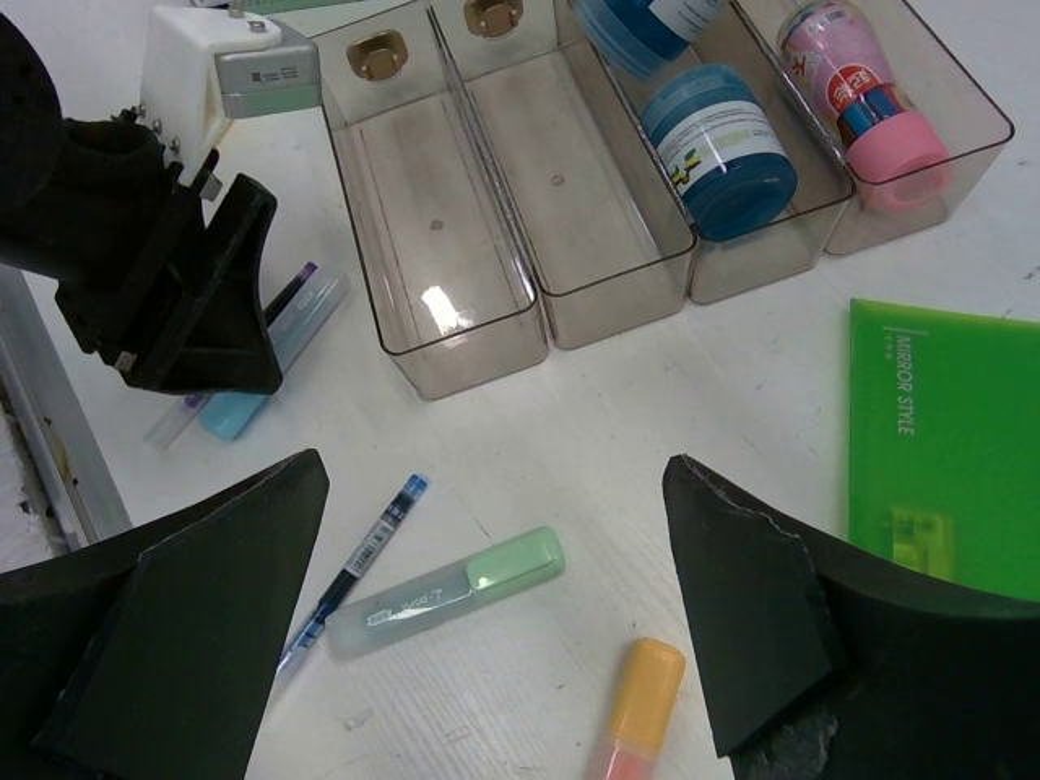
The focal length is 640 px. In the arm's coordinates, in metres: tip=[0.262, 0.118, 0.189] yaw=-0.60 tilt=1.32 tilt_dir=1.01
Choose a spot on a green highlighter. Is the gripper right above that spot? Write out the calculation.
Green highlighter: at (447, 590)
Where the gripper would land: (550, 580)
Offset right in the picture ≈ -0.048 m
Offset up in the picture ≈ -0.005 m
Picture right, in the arm's axes = (cos(yaw), sin(yaw)) = (cos(-0.60), sin(-0.60)) = (0.825, -0.565)
Picture up, in the arm's axes = (-sin(yaw), cos(yaw)) = (0.565, 0.825)
Move = offset right × picture right + offset up × picture up = -0.048 × (0.825, -0.565) + (-0.005) × (0.565, 0.825) = (-0.042, 0.023) m
New position = tip + move = (0.262, 0.118) + (-0.042, 0.023) = (0.220, 0.141) m
Length of the move = √((-0.042)² + 0.023²) = 0.048 m
Lined up (within 0.02 m)? 0.048 ≥ 0.02, so no
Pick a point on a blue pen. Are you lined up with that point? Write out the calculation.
Blue pen: at (358, 561)
Where the gripper would land: (550, 580)
Offset right in the picture ≈ -0.095 m
Offset up in the picture ≈ 0.010 m
Picture right, in the arm's axes = (cos(yaw), sin(yaw)) = (cos(-0.60), sin(-0.60)) = (0.825, -0.565)
Picture up, in the arm's axes = (-sin(yaw), cos(yaw)) = (0.565, 0.825)
Move = offset right × picture right + offset up × picture up = -0.095 × (0.825, -0.565) + 0.010 × (0.565, 0.825) = (-0.073, 0.062) m
New position = tip + move = (0.262, 0.118) + (-0.073, 0.062) = (0.189, 0.180) m
Length of the move = √((-0.073)² + 0.062²) = 0.096 m
Lined up (within 0.02 m)? 0.096 ≥ 0.02, so no
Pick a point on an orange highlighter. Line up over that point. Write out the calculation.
Orange highlighter: at (634, 707)
Where the gripper would land: (550, 580)
Offset right in the picture ≈ 0.036 m
Offset up in the picture ≈ -0.054 m
Picture right, in the arm's axes = (cos(yaw), sin(yaw)) = (cos(-0.60), sin(-0.60)) = (0.825, -0.565)
Picture up, in the arm's axes = (-sin(yaw), cos(yaw)) = (0.565, 0.825)
Move = offset right × picture right + offset up × picture up = 0.036 × (0.825, -0.565) + (-0.054) × (0.565, 0.825) = (-0.001, -0.065) m
New position = tip + move = (0.262, 0.118) + (-0.001, -0.065) = (0.261, 0.053) m
Length of the move = √((-0.001)² + (-0.065)²) = 0.065 m
Lined up to begin with (within 0.02 m)? 0.065 ≥ 0.02, so no
